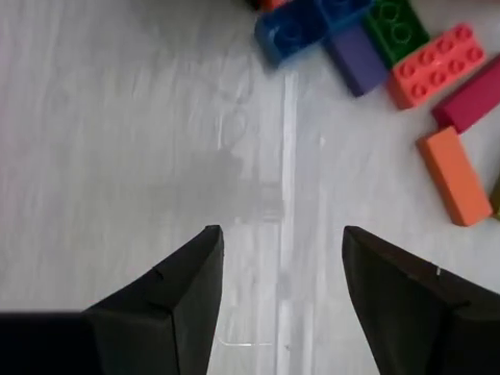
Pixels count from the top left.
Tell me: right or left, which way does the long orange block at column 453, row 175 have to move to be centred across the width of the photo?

left

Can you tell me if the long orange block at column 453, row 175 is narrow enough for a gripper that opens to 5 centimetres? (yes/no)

yes

